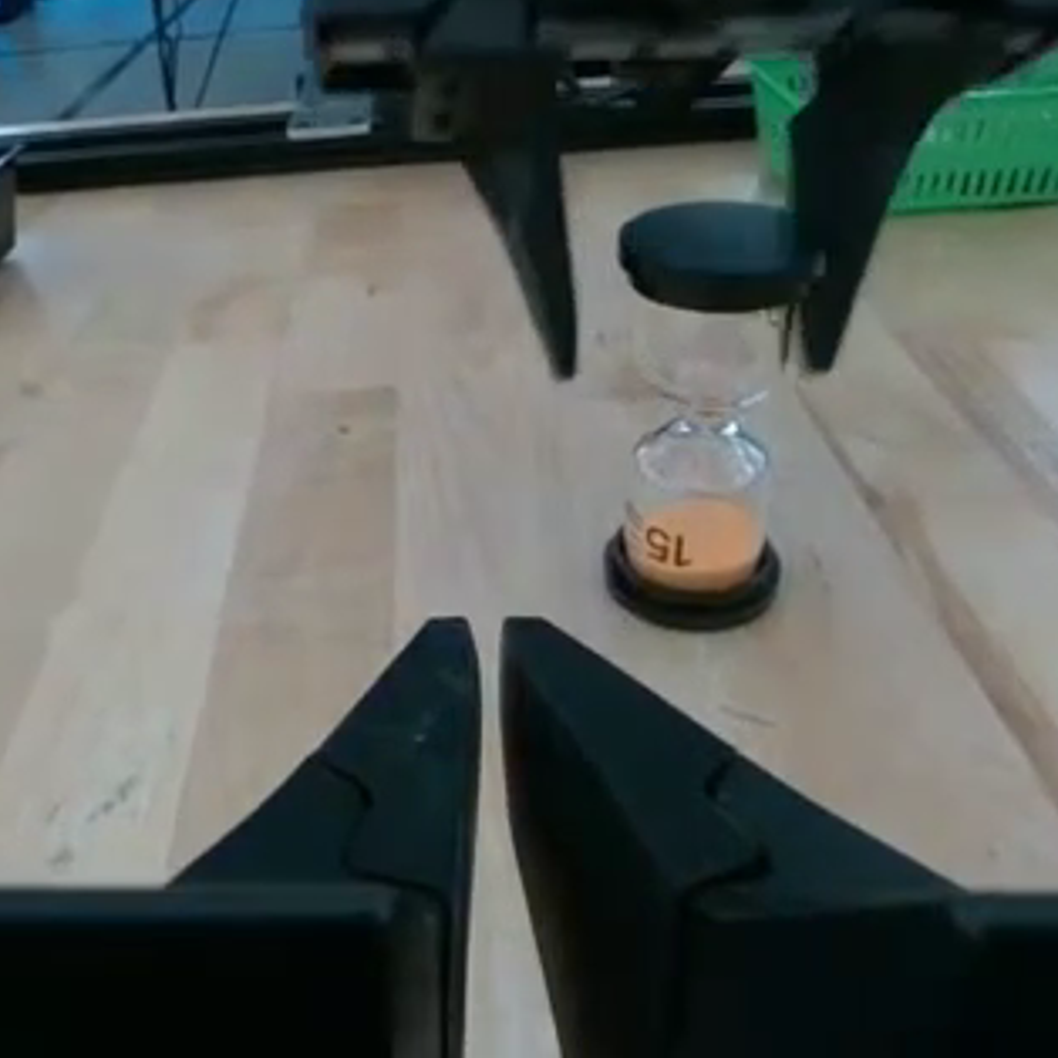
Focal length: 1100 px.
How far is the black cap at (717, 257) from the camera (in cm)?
23.6
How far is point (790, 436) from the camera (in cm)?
35.2
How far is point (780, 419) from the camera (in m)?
0.360
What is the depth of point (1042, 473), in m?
0.321
